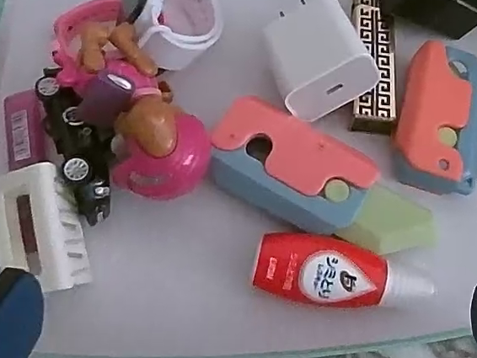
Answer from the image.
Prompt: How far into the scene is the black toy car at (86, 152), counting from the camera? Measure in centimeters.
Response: Estimated at 20.6 cm.

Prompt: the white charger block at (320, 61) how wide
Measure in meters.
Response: About 0.041 m, judging by the image.

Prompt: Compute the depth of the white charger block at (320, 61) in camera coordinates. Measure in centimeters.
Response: 21.9 cm.

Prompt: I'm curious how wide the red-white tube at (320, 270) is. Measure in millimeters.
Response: 26 mm or so.

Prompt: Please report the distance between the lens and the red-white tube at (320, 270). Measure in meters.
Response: 0.192 m or so.

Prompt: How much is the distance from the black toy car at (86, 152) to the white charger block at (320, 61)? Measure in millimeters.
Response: roughly 105 mm

